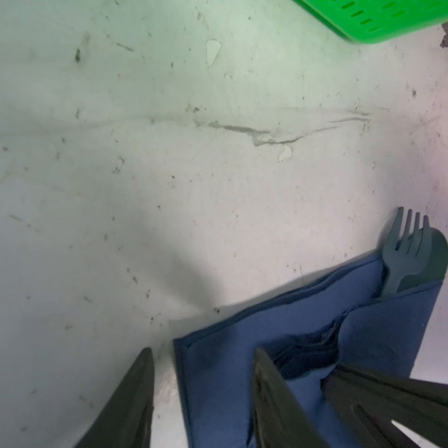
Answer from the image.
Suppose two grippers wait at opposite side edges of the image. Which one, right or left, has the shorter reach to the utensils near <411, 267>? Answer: right
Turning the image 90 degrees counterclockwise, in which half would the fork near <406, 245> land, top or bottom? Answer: top
